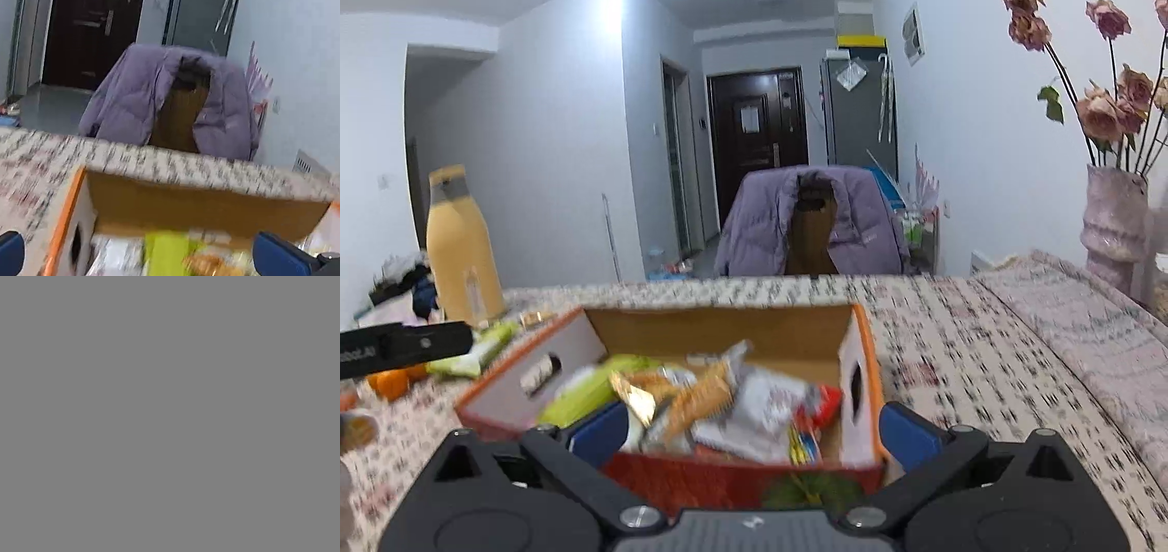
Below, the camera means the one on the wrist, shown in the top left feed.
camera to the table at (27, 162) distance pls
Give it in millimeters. Somewhere near 530 mm.
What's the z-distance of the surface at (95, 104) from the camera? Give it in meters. 1.239 m or so.
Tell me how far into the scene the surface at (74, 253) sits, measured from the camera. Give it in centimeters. It's about 28.8 cm away.
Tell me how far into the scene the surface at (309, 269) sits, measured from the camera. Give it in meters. Around 0.096 m.
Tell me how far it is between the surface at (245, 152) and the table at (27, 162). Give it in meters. I get 0.903 m.
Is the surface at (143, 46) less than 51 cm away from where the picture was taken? No
